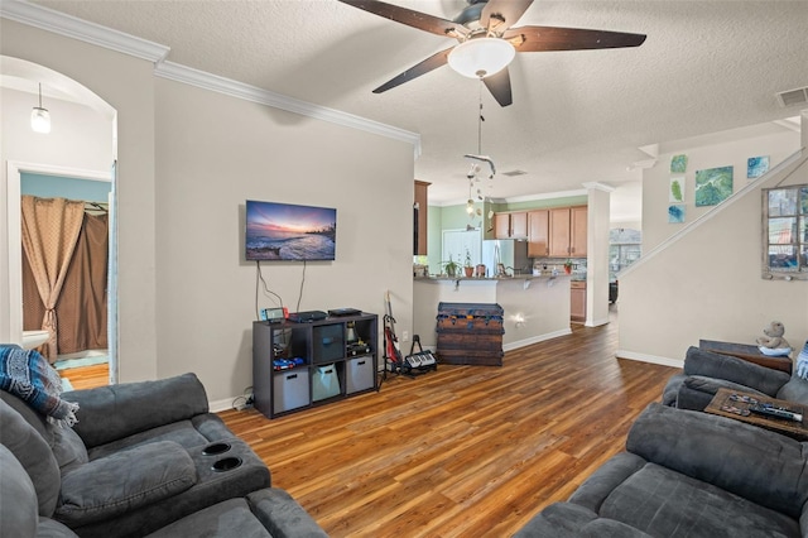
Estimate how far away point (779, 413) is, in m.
1.887
